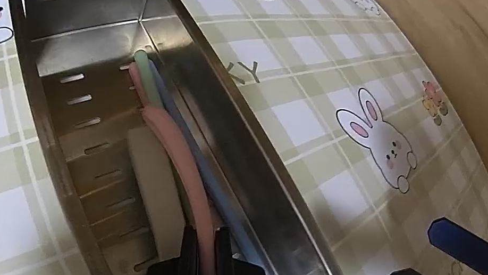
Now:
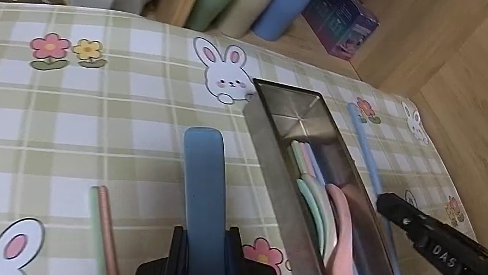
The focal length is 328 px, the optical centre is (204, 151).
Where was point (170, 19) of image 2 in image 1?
out of view
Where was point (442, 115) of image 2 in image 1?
out of view
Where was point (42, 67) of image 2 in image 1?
out of view
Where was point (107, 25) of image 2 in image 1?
out of view
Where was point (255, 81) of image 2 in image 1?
out of view
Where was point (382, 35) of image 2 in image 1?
out of view
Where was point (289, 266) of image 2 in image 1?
out of view
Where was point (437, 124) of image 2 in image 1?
out of view
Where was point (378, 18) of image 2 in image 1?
out of view
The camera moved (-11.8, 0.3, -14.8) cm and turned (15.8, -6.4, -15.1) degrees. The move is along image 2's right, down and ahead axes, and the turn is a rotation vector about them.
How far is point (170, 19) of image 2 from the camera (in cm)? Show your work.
Same point in image 1: out of view, so can't triangulate
Depth: about 37.2 cm
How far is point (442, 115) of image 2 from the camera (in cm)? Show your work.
Same point in image 1: out of view, so can't triangulate
Depth: about 54.0 cm
